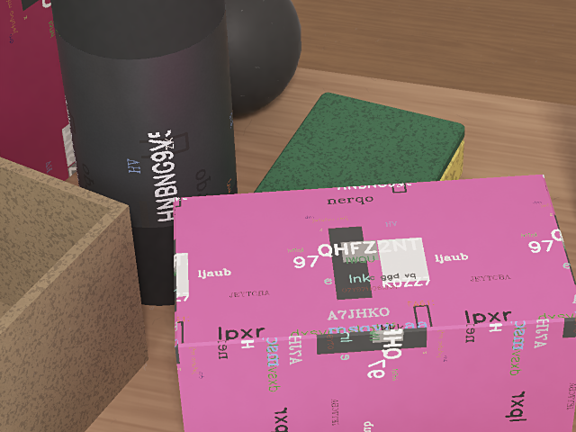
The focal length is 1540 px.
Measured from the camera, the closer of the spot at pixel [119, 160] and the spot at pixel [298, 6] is the spot at pixel [119, 160].
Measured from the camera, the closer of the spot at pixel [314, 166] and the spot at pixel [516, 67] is the spot at pixel [314, 166].
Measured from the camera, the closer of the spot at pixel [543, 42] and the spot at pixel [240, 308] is the spot at pixel [240, 308].
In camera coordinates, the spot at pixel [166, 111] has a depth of 20.9 inches.
